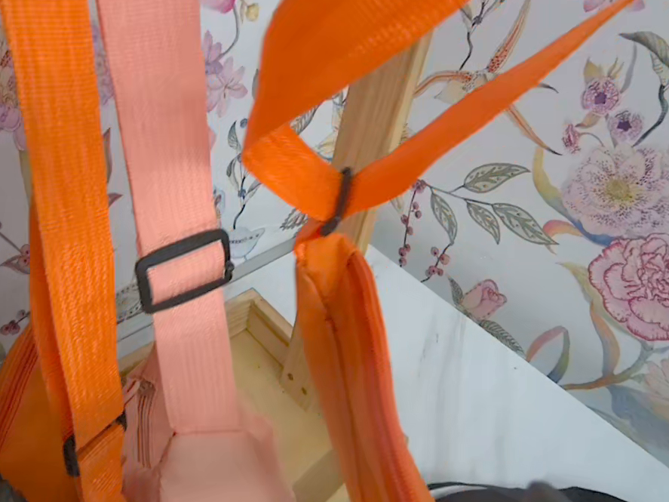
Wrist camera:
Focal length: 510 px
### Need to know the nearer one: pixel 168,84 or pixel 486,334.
Looks like pixel 168,84.

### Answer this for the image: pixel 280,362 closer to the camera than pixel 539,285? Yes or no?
yes

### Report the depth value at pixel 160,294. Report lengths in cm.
Maybe 21.6cm.

